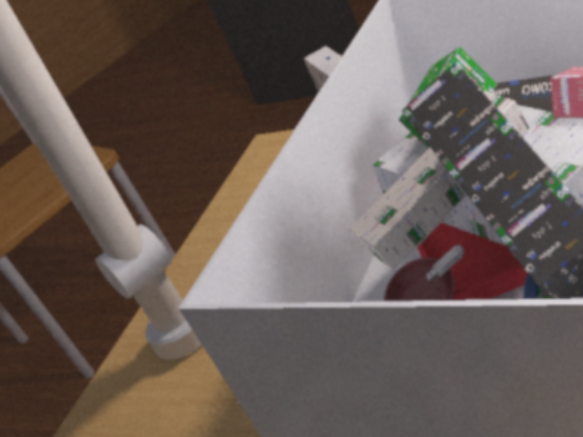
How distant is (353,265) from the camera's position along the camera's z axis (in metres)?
1.029

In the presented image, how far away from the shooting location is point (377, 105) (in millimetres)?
1108

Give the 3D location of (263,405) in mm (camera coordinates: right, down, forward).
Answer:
(-26, 176, 814)

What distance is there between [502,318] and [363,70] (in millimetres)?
540

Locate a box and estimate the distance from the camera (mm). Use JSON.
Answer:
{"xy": [518, 192], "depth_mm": 665}

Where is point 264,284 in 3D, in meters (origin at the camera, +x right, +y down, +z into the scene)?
(-0.026, 0.066, 0.868)

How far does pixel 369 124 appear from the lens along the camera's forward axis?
1087 millimetres

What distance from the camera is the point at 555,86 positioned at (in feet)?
2.969

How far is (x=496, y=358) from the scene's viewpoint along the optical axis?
0.643m

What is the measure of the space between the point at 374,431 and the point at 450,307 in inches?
7.84

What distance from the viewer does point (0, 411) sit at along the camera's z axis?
7.871ft

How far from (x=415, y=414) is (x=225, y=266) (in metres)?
0.224

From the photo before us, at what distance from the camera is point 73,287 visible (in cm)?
277.7

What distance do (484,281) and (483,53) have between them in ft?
1.249

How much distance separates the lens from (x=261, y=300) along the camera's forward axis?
0.862 m
